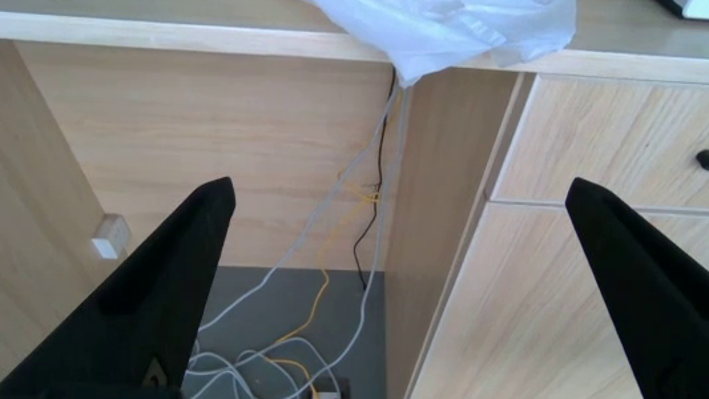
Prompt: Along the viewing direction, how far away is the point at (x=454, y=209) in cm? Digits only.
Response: 50.0

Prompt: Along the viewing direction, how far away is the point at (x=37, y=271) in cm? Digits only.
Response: 91.9

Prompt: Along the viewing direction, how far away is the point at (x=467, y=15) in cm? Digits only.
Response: 24.6

